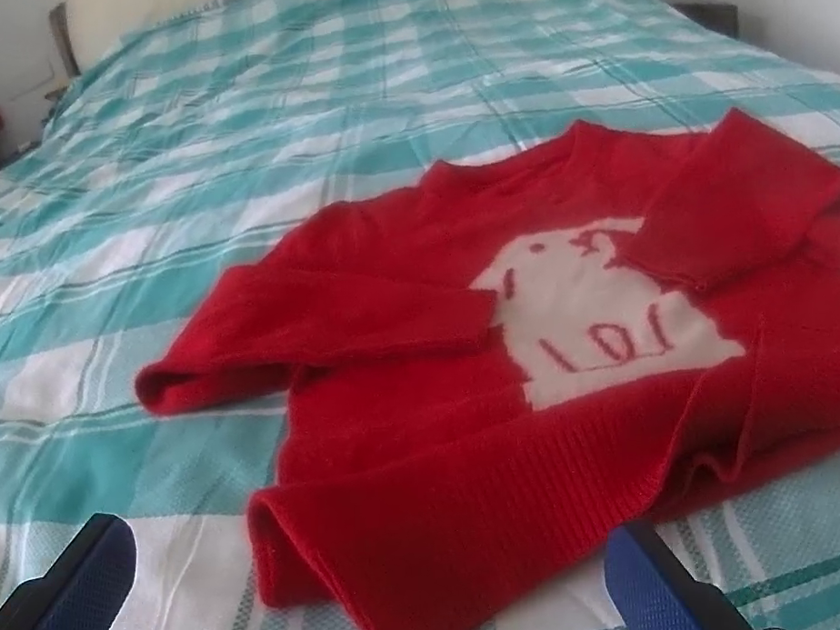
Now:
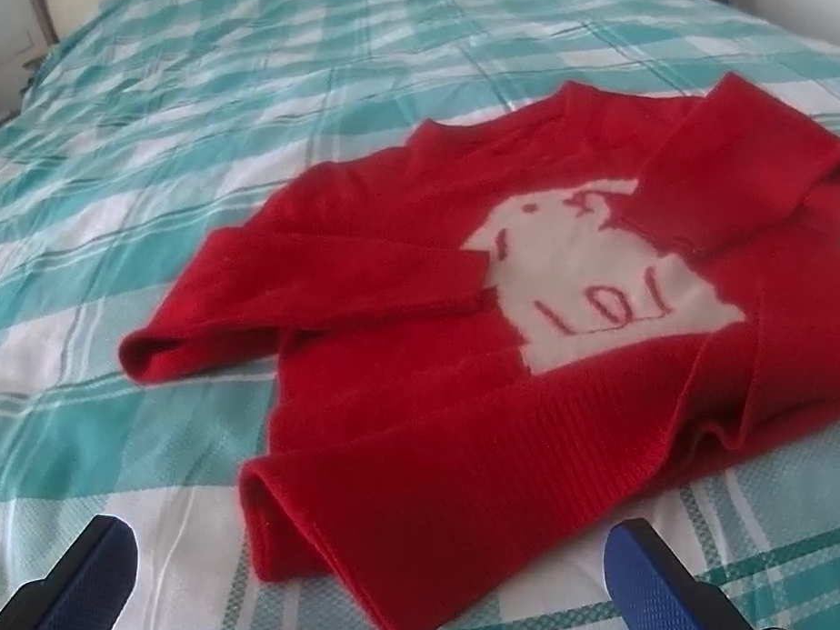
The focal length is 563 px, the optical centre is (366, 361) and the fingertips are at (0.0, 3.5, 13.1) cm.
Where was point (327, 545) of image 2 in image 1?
[330, 572]
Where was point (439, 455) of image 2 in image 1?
[441, 488]
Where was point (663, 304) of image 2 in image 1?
[664, 340]
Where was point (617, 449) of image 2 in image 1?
[614, 482]
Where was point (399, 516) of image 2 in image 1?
[400, 546]
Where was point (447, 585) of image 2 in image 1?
[446, 612]
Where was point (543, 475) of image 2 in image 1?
[541, 507]
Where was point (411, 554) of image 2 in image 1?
[411, 583]
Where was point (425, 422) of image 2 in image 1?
[428, 455]
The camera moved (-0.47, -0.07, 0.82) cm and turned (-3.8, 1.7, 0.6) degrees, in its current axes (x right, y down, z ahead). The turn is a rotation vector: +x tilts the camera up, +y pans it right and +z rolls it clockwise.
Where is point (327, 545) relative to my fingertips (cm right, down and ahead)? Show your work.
Match in image 1: (330, 572)
Lens distortion: too large to triangulate
Depth ≈ 17.6 cm
Right of the camera ≈ -1.3 cm
Down from the camera ≈ 6.0 cm
Offset = (right, down, depth) - fingertips = (-1.3, 6.0, 17.6) - (0.0, 3.5, 13.1) = (-1.3, 2.5, 4.5) cm
Would the fingertips close on that exact spot? no
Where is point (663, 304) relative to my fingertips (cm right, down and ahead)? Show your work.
Match in image 1: (664, 340)
Lens distortion: significant, but it mostly cancels in the depth
Corrected for the turn = (664, 340) rotated by (3.8, -1.7, -0.6) degrees = (644, 300)
Disparity in x = 644 - 663 = -19 px
Pixels from centre = 644 - 366 = 278 px
Depth = (focal length × move right - pixels from centre × move ahead) / disparity = (563 × (-0.47) - 278 × 0.82) / (-19) = (-264.61 - 227.96) / (-19) = -492.57 / (-19) = 25.9 cm
Right of the camera ≈ 15.2 cm
Down from the camera ≈ -2.9 cm
Offset = (right, down, depth) - fingertips = (15.2, -2.9, 25.9) - (0.0, 3.5, 13.1) = (15.2, -6.4, 12.8) cm
Would the fingertips close on that exact spot? no
